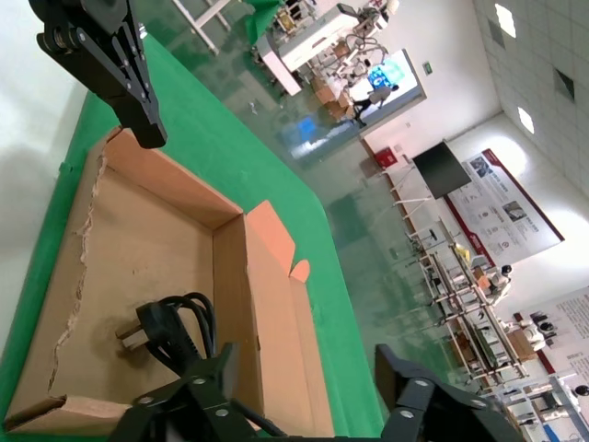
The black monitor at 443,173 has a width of 0.641 meters.
